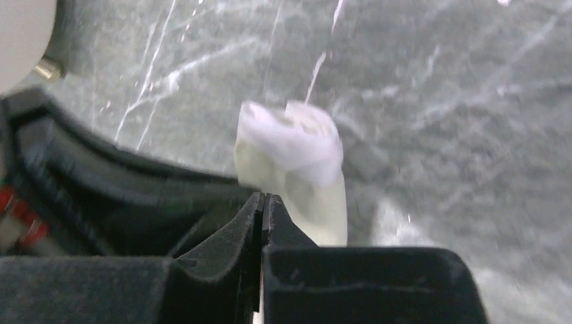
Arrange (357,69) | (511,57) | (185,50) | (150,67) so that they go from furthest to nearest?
(150,67) → (185,50) → (357,69) → (511,57)

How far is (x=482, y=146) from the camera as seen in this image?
146 mm

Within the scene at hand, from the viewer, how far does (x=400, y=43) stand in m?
0.158

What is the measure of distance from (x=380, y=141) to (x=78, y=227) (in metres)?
0.134

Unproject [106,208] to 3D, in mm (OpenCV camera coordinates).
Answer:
(-64, 17, 120)

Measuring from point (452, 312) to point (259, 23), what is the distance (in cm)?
19.6

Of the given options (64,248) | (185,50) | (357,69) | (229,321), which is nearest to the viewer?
(229,321)

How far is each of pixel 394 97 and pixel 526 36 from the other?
0.055 meters

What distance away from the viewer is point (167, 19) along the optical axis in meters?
0.244

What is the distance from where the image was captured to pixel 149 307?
0.031 meters

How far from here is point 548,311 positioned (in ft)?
0.466

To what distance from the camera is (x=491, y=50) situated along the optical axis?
0.456 feet

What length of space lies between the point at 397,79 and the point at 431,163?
42 millimetres

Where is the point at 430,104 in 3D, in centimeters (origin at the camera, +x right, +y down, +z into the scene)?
(6.6, -2.6, 15.5)

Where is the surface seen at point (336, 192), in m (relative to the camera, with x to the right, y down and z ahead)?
(0.025, 0.015, 0.171)

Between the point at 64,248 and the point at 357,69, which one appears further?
the point at 357,69

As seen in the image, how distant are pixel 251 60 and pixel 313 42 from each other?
43mm

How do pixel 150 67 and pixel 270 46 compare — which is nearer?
pixel 270 46

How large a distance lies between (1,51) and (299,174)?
0.293m

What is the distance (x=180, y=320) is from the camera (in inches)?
1.47

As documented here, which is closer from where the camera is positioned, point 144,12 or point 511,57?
point 511,57

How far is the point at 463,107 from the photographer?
148 mm

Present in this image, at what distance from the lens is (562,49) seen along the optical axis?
127 millimetres
